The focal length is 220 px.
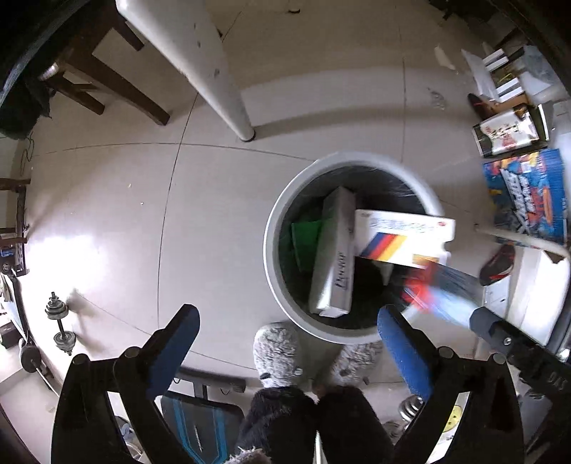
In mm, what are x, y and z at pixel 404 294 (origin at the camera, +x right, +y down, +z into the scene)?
(182, 81, 298)

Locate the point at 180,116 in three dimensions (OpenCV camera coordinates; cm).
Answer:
(-31.0, -36.2, 50.4)

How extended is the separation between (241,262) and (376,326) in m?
0.357

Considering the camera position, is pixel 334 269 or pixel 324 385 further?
pixel 324 385

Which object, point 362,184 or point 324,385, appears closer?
point 362,184

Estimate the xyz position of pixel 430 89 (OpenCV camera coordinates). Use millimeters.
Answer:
(464, -496, 466)

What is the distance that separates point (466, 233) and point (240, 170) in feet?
2.243

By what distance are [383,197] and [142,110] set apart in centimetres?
60.8

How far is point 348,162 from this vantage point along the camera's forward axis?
0.248 meters

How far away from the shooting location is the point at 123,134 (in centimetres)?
51.1

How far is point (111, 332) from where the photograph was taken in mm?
576

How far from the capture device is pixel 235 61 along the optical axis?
0.482 meters

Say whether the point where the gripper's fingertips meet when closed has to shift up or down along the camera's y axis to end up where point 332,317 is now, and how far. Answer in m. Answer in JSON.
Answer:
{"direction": "down", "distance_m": 0.074}

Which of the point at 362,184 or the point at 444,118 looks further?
the point at 444,118

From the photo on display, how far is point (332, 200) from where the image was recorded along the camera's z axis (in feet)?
1.174

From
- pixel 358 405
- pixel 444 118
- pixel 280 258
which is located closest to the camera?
pixel 280 258

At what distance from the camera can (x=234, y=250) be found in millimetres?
532

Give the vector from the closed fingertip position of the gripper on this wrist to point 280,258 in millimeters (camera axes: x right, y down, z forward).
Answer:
(-8, -14, 154)

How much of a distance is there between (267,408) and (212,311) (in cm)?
29.1

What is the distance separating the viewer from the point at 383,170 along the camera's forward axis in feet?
0.831

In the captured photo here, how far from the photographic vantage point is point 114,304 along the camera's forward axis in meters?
0.564

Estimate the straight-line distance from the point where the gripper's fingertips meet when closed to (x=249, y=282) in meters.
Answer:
0.424

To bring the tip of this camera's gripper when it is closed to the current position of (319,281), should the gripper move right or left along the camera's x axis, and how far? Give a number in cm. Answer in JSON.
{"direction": "right", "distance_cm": 4.5}

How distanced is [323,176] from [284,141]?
28.6 cm

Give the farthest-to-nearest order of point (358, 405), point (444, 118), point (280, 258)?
point (444, 118), point (358, 405), point (280, 258)

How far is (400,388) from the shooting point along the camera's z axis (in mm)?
558

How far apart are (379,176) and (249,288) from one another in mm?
404
